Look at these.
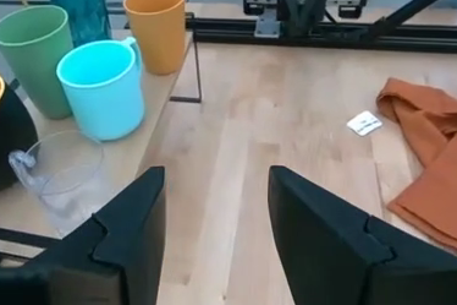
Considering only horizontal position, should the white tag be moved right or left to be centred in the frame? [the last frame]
left

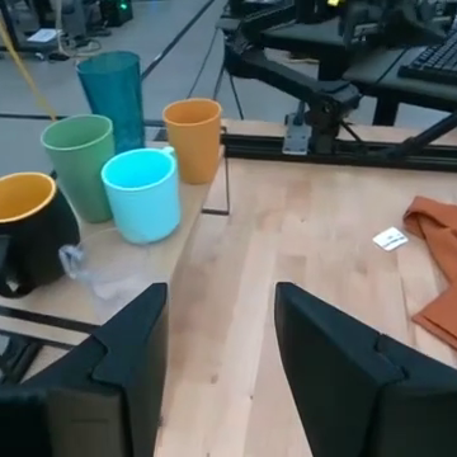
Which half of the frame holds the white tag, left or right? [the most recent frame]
right

